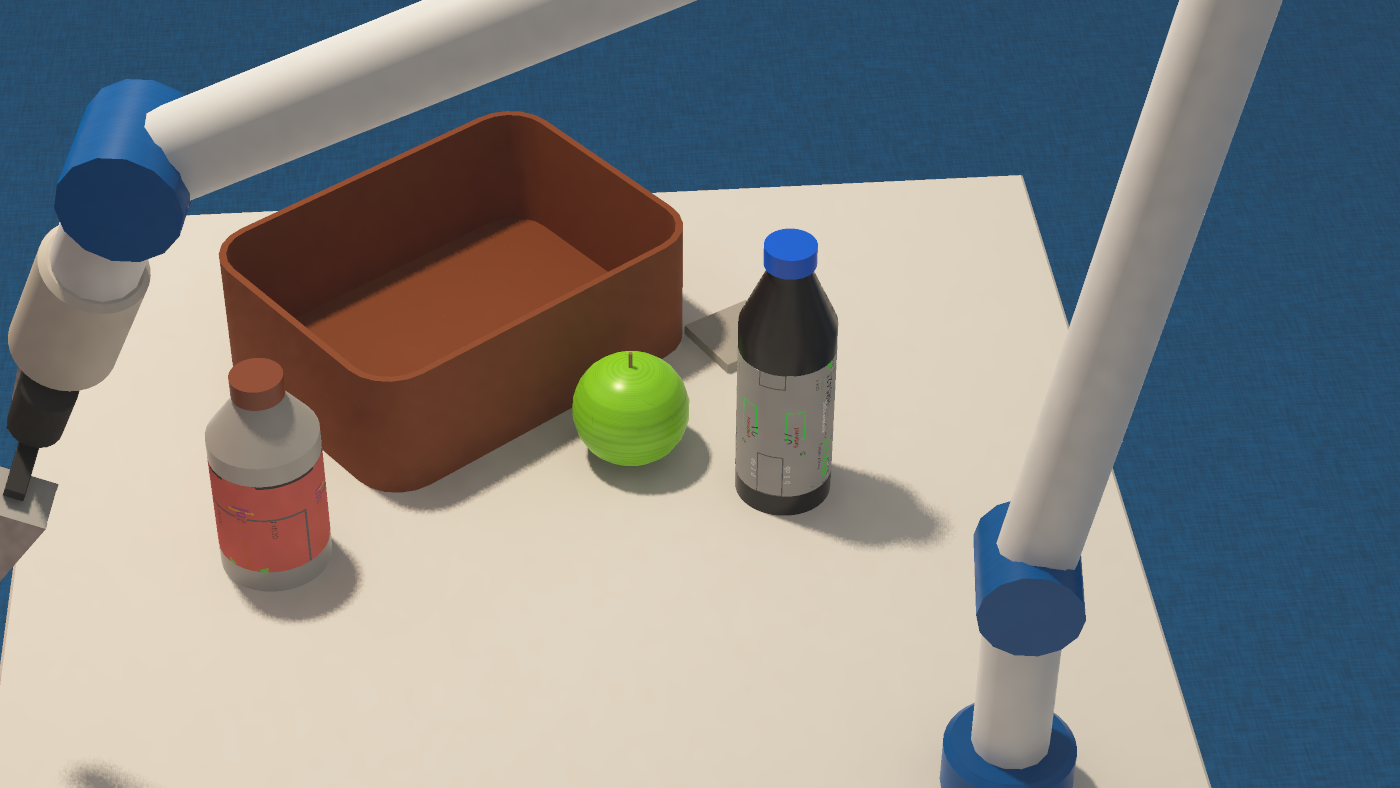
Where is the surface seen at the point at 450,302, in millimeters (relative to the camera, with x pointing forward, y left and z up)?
(1819, 159, 58)

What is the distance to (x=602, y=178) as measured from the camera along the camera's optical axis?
1801 millimetres

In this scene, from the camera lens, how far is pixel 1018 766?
4.821 ft

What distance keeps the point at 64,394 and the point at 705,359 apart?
0.572m

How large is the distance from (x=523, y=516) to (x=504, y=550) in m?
0.031

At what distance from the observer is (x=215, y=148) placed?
3.830 ft

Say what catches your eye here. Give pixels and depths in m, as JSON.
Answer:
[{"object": "bottle", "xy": [786, 381], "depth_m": 1.605}]

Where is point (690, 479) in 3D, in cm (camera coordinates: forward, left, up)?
(169.4, 0.6, -5.1)

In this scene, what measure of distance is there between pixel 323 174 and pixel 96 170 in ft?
6.966

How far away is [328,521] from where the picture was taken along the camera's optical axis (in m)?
1.625

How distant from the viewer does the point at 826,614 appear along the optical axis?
1607 mm

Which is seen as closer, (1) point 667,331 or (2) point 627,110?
(1) point 667,331

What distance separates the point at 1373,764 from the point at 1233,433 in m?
0.463

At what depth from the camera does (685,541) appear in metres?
1.653

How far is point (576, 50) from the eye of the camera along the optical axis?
3470 mm

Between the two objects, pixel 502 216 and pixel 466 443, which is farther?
pixel 502 216

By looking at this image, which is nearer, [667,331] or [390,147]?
[667,331]

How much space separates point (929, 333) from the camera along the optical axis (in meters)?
1.803
